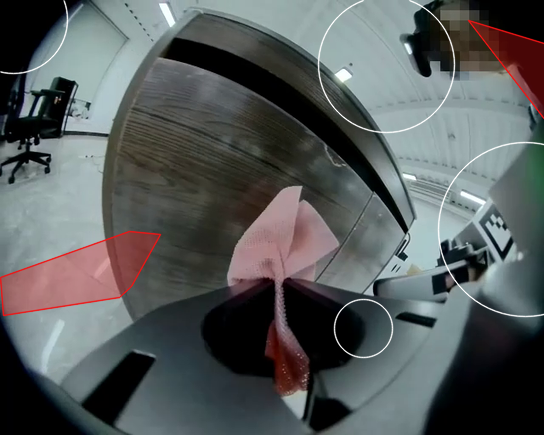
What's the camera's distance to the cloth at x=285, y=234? 114 mm
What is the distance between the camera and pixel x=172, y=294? 163 mm
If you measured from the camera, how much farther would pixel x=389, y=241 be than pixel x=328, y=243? 205 mm
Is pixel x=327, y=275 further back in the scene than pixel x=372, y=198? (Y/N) Y
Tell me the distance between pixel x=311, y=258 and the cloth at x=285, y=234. 37 mm
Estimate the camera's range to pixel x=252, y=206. 147 mm
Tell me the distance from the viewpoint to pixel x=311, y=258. 121 mm
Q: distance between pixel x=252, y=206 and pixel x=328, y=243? 94 mm
